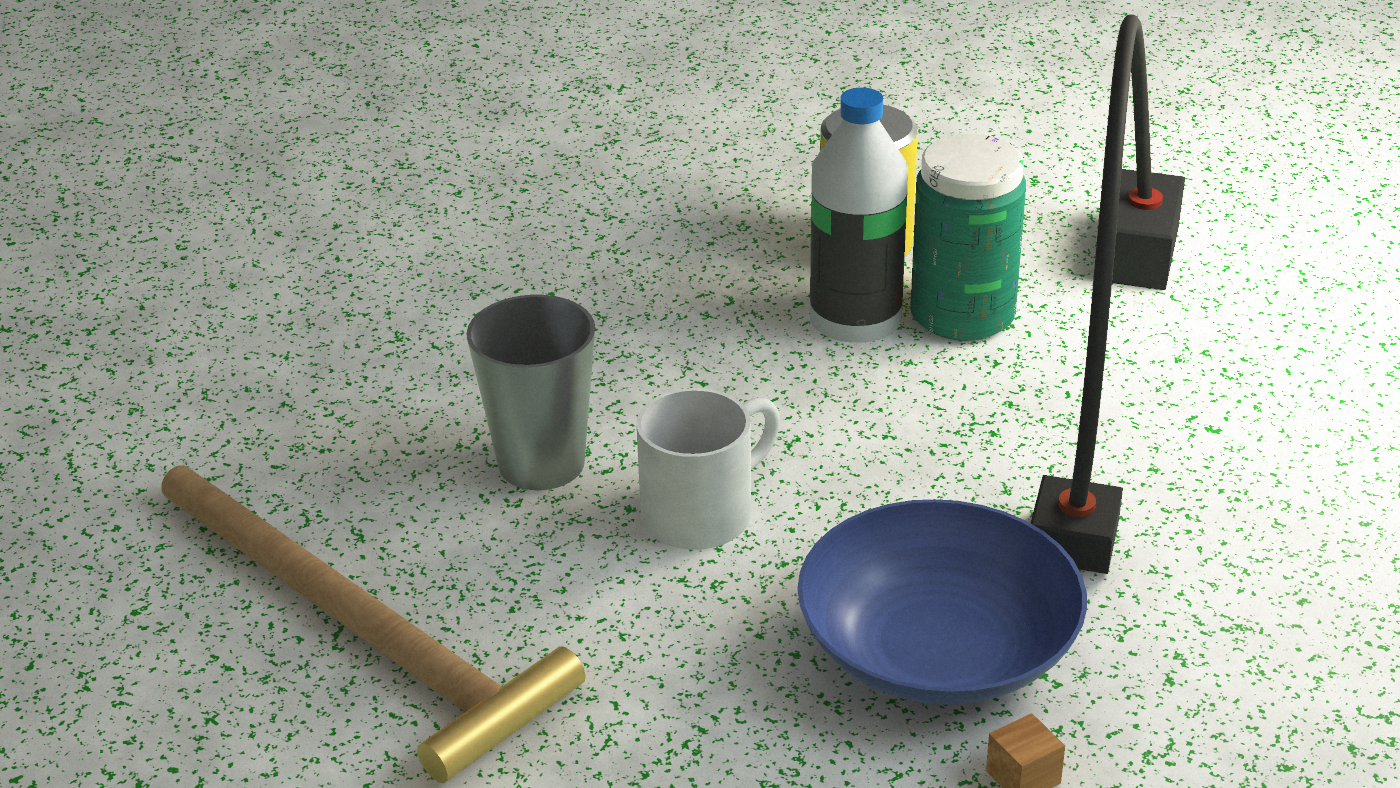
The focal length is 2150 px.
The Euclidean distance from the bowl near (942, 600) to the cube near (1025, 755) measures 0.17 m.
In this image, the depth of the bowl near (942, 600) is roughly 1.35 m.
From the lens, point (862, 383) is about 1.55 m away.
